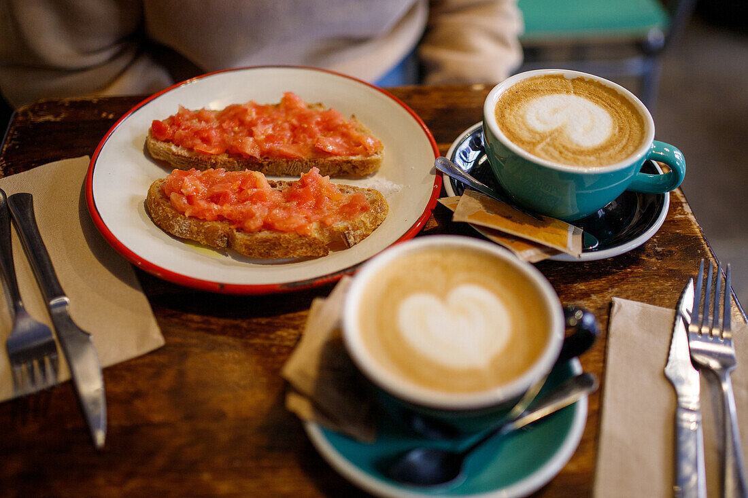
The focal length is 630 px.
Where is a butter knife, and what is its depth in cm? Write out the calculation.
Position in the image: (64, 321)
Edge pixels: (16, 195), (102, 446)
Size in the image = √((102 - 16)² + (446 - 195)²) = 265 px
Real size ≈ 15.8 cm
Depth = focal length × real size / size in the image = 630 × 15.8 / 265 = 37.6 cm
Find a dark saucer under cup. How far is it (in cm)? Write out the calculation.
Position in the image: (601, 223)
Edge pixels: (447, 154), (655, 230)
Size in the image = √((655 - 447)² + (230 - 154)²) = 221 px
Real size ≈ 15.8 cm
Depth = focal length × real size / size in the image = 630 × 15.8 / 221 = 45.0 cm
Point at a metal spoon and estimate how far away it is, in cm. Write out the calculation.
Position in the image: (454, 460)
Edge pixels: (394, 480), (596, 380)
Size in the image = √((596 - 394)² + (480 - 380)²) = 225 px
Real size ≈ 11.4 cm
Depth = focal length × real size / size in the image = 630 × 11.4 / 225 = 31.9 cm
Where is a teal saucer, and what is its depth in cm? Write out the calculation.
Position in the image: (484, 465)
Edge pixels: (331, 465), (578, 442)
Size in the image = √((578 - 331)² + (465 - 442)²) = 248 px
Real size ≈ 12.5 cm
Depth = focal length × real size / size in the image = 630 × 12.5 / 248 = 31.8 cm
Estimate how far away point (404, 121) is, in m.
0.525
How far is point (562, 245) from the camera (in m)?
0.406
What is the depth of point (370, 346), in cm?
31.2
